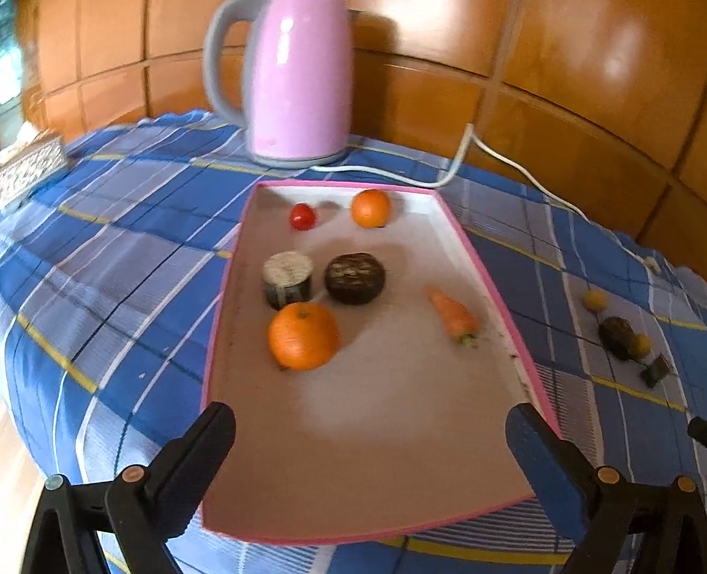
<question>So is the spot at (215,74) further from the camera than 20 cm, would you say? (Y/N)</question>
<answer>Y</answer>
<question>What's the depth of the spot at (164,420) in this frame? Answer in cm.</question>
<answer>approx. 15.6 cm</answer>
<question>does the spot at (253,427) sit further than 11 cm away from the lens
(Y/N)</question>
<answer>Y</answer>
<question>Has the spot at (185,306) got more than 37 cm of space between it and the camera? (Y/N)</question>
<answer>N</answer>
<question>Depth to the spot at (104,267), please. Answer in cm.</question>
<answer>approx. 24.3 cm</answer>
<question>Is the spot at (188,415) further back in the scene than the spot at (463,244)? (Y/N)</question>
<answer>N</answer>
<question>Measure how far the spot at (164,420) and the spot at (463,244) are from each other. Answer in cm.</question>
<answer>approx. 26.3 cm</answer>
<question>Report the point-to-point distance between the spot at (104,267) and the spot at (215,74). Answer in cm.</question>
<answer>approx. 25.5 cm</answer>
